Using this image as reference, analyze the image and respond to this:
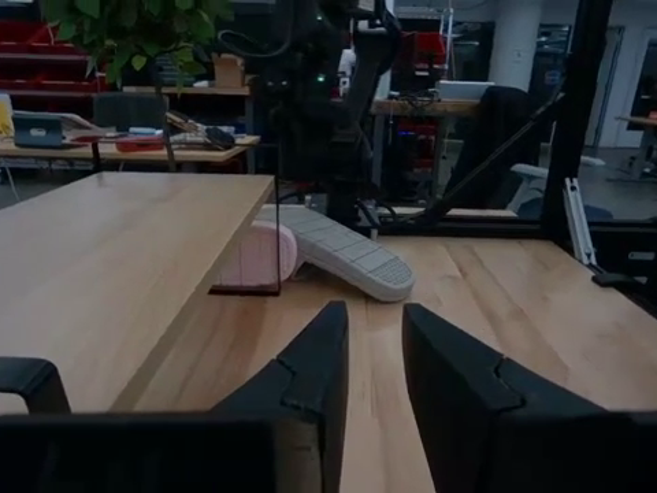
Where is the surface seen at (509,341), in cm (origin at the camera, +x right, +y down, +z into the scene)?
(19.2, 10.1, 46.3)

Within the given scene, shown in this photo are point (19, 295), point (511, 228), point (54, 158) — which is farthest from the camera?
point (54, 158)

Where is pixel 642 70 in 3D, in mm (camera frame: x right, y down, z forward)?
(3327, -1862, 4602)

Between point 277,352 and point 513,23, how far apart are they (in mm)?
4988

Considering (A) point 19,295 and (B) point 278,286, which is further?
(B) point 278,286

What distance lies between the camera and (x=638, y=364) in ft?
1.410

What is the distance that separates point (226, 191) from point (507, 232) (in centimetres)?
58.3

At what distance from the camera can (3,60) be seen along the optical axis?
378.1 cm

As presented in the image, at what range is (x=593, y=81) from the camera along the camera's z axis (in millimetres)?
699

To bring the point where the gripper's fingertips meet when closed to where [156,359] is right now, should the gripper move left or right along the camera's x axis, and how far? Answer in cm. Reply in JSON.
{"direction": "left", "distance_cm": 7.9}

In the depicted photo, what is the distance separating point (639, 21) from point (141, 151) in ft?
16.523

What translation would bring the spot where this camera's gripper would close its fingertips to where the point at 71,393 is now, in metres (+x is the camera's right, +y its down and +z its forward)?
(-0.096, 0.028, 0.035)

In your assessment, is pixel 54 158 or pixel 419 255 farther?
pixel 54 158

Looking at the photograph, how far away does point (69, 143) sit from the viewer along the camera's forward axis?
241.7 centimetres

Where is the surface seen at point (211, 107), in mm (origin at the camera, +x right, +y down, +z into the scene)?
(-1114, -1325, 4247)

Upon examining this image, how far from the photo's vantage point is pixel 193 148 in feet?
7.936

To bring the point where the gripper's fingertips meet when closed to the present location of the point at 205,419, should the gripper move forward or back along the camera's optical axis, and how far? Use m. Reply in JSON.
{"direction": "back", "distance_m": 0.074}

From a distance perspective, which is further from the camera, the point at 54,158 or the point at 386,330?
the point at 54,158

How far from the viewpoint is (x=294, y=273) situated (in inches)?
22.76

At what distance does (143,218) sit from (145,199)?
0.059 metres

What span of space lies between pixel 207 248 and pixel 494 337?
0.337 meters

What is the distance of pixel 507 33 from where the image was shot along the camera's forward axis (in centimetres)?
443.6

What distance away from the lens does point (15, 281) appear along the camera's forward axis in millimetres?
220

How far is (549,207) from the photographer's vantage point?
2.585 feet

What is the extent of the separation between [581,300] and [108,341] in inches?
22.47

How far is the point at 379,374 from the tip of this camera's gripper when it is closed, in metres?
0.309

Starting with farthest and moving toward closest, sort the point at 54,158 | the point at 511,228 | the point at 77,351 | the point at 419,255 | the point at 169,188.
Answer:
the point at 54,158, the point at 511,228, the point at 419,255, the point at 169,188, the point at 77,351
